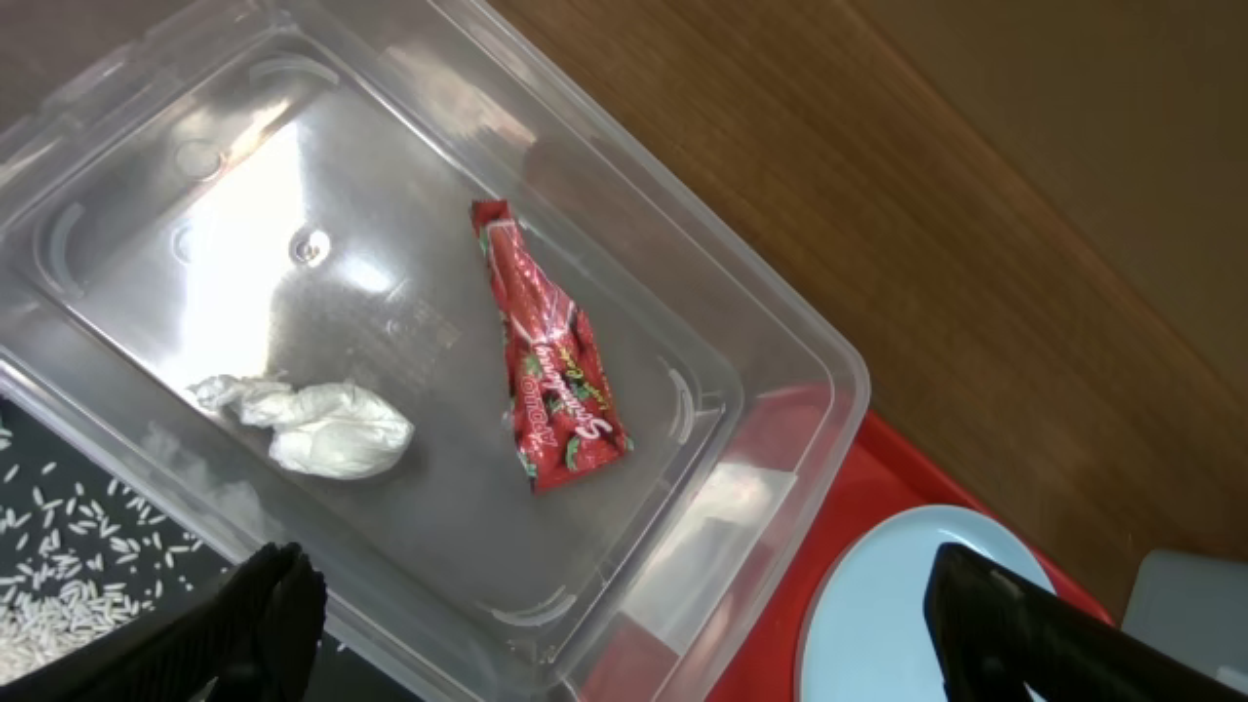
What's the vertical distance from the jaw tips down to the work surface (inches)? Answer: 8.4 inches
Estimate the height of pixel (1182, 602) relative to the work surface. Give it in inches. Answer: 1.1 inches
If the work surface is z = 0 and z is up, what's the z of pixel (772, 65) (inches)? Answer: 0.0 inches
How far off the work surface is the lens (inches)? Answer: 12.2 inches
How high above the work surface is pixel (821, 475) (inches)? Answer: 4.1 inches
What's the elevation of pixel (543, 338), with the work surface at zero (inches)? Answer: 0.9 inches
